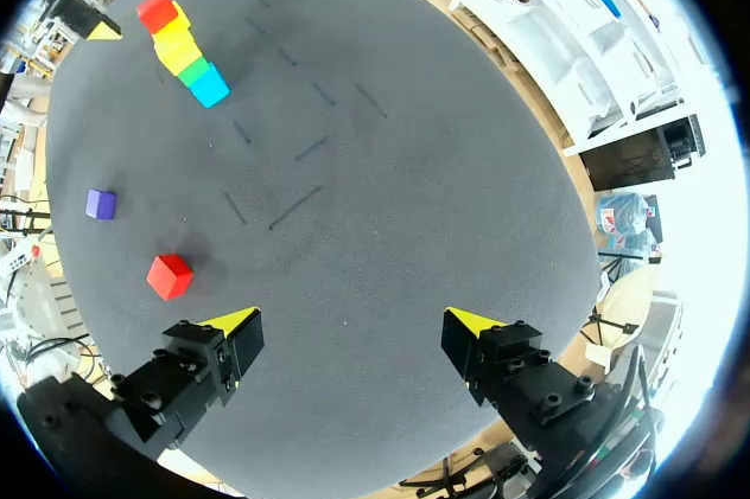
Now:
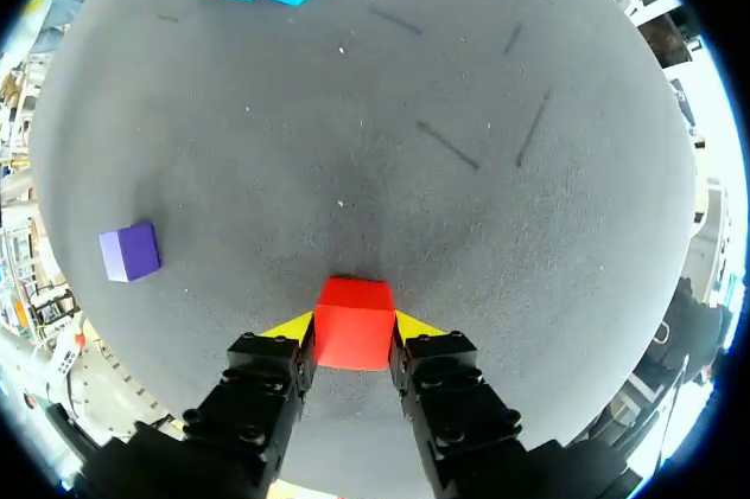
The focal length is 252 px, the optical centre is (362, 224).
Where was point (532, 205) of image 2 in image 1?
[271, 254]
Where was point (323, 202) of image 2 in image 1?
[179, 216]
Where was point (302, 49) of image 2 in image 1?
[197, 137]
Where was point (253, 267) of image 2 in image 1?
[148, 235]
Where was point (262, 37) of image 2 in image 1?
[187, 122]
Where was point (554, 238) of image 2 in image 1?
[286, 281]
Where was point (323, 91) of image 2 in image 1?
[195, 165]
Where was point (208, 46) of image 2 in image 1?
[167, 112]
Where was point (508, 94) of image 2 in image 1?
[280, 186]
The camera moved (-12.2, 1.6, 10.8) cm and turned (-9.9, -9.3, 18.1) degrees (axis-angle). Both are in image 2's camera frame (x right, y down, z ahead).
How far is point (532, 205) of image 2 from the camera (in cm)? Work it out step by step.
Same point in image 1: (271, 254)
Lens distortion: too large to triangulate
Depth by eye ≈ 10.5 cm
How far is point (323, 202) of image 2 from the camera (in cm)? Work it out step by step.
Same point in image 1: (179, 216)
Lens distortion: too large to triangulate
Depth by eye ≈ 10.9 cm
